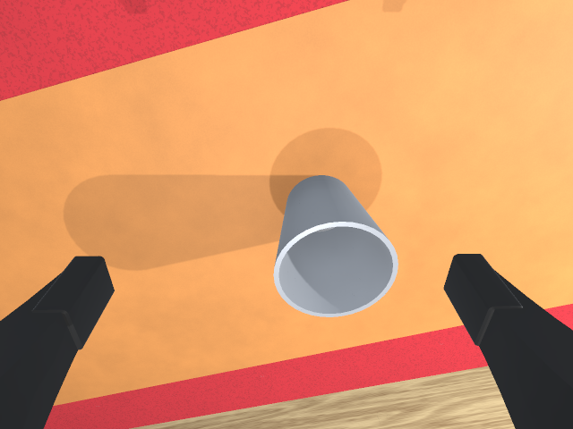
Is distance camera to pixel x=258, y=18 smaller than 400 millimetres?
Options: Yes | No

Yes

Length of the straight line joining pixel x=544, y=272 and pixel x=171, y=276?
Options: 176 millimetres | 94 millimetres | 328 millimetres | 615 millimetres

328 millimetres

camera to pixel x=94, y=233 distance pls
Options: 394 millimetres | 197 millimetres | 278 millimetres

278 millimetres

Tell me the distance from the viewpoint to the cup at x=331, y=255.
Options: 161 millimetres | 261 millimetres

261 millimetres

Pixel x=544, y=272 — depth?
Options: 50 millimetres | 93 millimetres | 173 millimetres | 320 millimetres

320 millimetres

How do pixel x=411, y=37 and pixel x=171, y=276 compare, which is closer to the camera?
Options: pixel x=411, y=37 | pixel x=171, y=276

pixel x=411, y=37

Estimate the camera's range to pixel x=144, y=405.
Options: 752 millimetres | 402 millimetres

402 millimetres

